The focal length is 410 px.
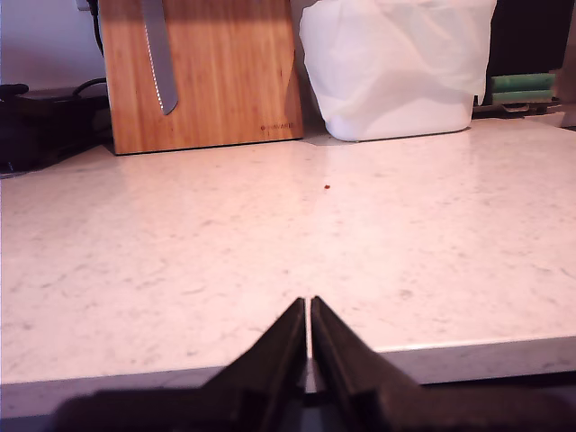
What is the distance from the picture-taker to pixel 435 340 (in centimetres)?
15.6

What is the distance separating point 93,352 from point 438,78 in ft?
1.581

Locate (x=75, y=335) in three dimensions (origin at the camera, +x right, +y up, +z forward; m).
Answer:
(-0.096, -0.048, 0.177)

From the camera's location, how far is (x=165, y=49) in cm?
54.0

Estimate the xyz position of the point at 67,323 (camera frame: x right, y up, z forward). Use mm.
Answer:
(-105, -46, 186)

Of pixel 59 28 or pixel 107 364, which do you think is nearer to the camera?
pixel 107 364

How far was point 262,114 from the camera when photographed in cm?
58.8

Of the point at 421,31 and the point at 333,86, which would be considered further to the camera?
the point at 333,86

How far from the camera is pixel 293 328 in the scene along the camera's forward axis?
107 mm

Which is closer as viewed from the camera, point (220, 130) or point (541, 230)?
point (541, 230)

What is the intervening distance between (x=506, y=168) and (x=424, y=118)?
0.187m

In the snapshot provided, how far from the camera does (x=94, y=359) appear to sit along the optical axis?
16.0 centimetres

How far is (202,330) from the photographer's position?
172 mm

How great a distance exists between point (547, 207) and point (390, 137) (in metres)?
0.294

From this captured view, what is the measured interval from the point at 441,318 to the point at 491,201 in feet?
0.512

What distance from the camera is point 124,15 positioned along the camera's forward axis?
20.48 inches

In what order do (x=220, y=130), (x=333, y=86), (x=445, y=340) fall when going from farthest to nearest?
(x=220, y=130) → (x=333, y=86) → (x=445, y=340)

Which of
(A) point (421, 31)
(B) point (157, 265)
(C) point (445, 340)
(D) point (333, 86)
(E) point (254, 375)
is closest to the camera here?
(E) point (254, 375)

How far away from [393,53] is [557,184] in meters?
0.267

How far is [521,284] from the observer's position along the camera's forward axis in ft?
0.614

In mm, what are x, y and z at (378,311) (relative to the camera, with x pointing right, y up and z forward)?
(35, -39, 179)

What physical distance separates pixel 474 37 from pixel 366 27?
129 mm

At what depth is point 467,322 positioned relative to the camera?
0.168m
